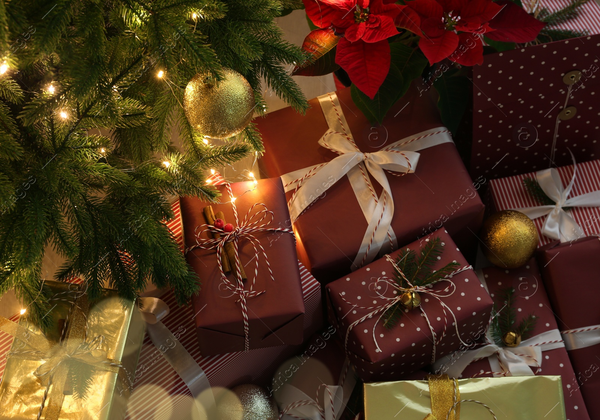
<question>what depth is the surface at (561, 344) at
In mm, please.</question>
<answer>788 mm</answer>
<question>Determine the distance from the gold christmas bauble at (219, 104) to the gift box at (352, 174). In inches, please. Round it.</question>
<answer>10 in</answer>
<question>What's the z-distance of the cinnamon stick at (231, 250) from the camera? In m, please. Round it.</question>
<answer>0.71 m</answer>
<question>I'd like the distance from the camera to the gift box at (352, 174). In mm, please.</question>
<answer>815 mm</answer>
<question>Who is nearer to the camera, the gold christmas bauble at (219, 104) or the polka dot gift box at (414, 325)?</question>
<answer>the gold christmas bauble</answer>
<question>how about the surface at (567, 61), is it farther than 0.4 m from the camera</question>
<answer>yes</answer>
